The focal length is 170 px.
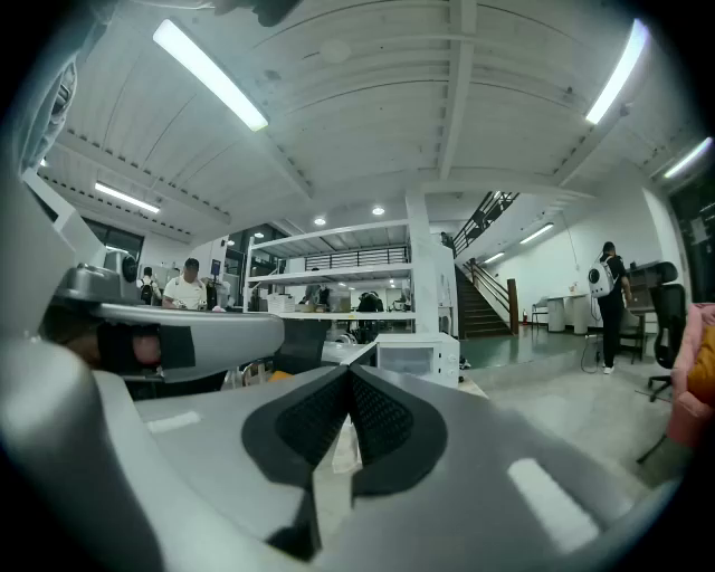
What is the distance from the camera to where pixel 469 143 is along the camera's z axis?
4.631 feet

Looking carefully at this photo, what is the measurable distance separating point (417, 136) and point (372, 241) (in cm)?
132.0

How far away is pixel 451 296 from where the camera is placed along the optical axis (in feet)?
11.156

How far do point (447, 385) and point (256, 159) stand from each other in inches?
111.71

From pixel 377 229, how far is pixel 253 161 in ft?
6.003

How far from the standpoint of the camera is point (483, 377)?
5.416ft

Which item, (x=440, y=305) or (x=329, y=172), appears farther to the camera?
(x=440, y=305)

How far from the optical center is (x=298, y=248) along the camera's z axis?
206.8cm

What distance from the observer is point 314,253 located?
7.487 ft

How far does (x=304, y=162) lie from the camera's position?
1.833 m

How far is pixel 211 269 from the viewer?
13.031ft

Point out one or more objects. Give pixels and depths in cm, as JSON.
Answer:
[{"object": "microwave", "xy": [416, 356], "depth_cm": 101.9}]

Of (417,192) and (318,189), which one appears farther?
(318,189)

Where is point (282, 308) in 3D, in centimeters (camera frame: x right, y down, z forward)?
(-93.9, 32.3, 204.2)

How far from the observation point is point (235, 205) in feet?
8.248

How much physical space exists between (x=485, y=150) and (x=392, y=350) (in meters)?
2.508

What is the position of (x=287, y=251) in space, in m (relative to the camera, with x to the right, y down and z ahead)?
(-0.918, -0.427, 2.166)

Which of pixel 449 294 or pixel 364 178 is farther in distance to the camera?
pixel 449 294
